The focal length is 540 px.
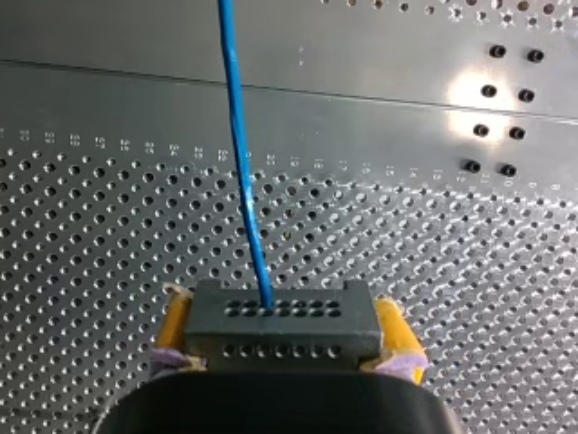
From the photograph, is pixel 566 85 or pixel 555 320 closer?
pixel 566 85

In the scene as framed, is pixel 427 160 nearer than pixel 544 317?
Yes

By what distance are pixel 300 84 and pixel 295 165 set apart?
0.213 ft

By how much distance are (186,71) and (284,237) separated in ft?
0.52

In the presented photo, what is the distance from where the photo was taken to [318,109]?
0.44 metres

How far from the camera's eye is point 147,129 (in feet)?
1.45

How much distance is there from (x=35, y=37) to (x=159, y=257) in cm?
19.9

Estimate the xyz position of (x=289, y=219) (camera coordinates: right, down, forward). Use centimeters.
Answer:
(0.1, 0.2, 46.5)

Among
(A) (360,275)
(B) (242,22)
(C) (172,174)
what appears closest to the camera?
(B) (242,22)

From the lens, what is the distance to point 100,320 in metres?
0.49

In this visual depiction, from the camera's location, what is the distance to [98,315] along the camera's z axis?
1.591 ft

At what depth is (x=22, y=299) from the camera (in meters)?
0.48

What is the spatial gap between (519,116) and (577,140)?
0.174ft

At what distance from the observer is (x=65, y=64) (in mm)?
425

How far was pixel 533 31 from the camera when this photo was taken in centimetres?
42.8

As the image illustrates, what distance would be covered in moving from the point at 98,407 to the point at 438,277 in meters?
0.34

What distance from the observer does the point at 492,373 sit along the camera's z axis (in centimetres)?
51.3

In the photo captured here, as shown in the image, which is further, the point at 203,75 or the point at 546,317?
the point at 546,317

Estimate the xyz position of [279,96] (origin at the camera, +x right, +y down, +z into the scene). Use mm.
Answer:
(-8, -96, 436)

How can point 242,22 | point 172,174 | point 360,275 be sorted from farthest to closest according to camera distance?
point 360,275 > point 172,174 > point 242,22

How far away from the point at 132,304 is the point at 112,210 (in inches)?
3.44

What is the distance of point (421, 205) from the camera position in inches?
18.30

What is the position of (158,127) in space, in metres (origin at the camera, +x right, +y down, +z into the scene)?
(-0.106, -0.072, 0.440)
